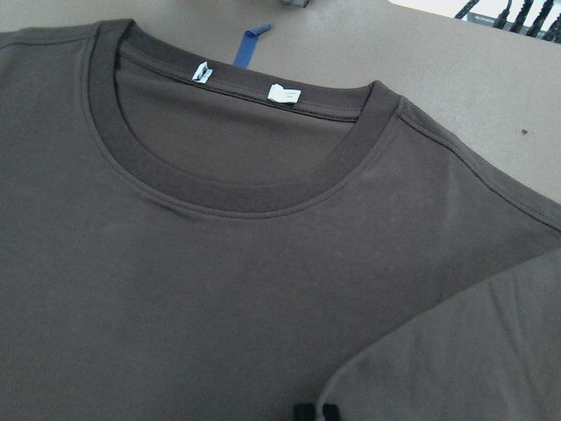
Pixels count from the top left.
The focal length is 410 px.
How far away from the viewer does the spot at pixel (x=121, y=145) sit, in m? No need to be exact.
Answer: About 0.24 metres.
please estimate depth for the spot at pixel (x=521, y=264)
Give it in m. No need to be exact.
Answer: 0.22 metres.
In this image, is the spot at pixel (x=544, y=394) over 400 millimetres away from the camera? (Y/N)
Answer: N
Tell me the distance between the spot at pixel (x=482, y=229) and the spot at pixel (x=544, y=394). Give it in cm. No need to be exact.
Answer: About 9 centimetres apart.
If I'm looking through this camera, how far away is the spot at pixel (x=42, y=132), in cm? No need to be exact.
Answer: Roughly 24 centimetres from the viewpoint.
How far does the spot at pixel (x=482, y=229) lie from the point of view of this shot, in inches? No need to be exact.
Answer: Somewhere near 9 inches.
